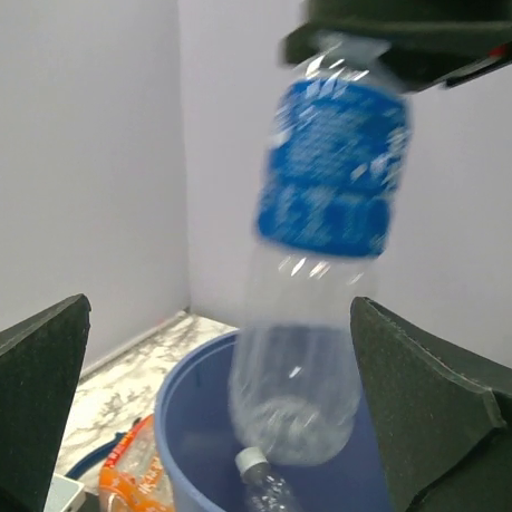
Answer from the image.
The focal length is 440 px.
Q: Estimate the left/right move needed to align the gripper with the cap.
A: 1.5 centimeters to the right or so.
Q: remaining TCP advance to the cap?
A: 4.0 centimeters more.
